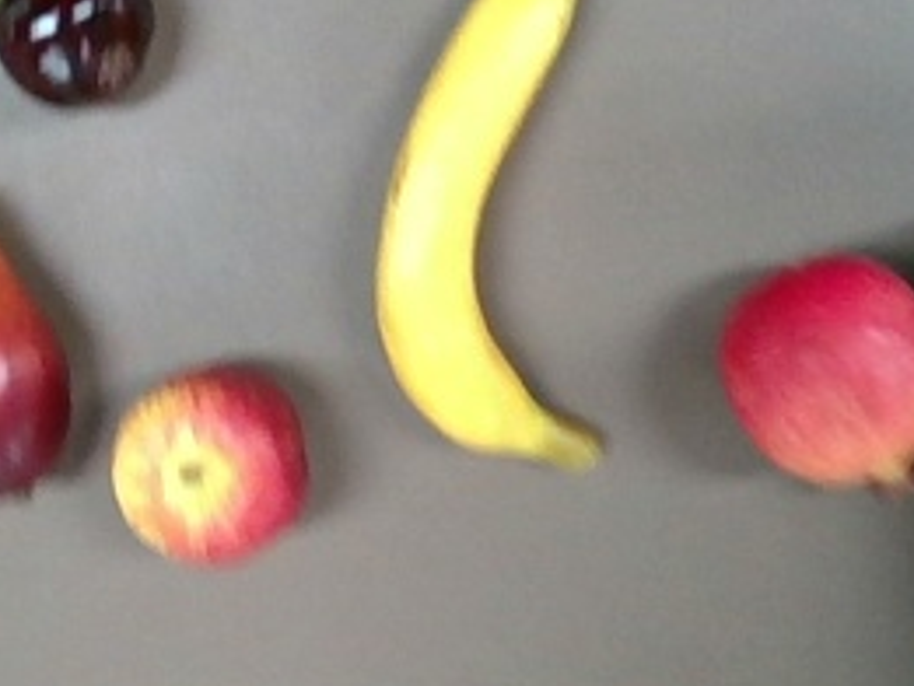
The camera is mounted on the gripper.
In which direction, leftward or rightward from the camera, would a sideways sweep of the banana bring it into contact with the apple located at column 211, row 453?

leftward

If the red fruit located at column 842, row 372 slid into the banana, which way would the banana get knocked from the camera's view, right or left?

left

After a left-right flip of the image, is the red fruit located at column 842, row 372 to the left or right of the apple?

left

